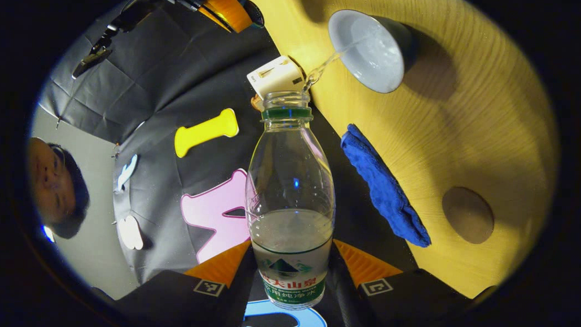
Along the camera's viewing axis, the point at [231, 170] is 52.3 cm out.
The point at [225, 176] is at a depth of 51.9 cm.
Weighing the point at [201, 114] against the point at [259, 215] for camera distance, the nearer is the point at [259, 215].
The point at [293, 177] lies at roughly 9.6 cm from the camera.
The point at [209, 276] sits 7.7 cm from the camera.
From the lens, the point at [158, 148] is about 62.2 cm away.
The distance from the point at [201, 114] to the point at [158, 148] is 27.8 cm.
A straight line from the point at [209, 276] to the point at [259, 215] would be 5.7 cm long.
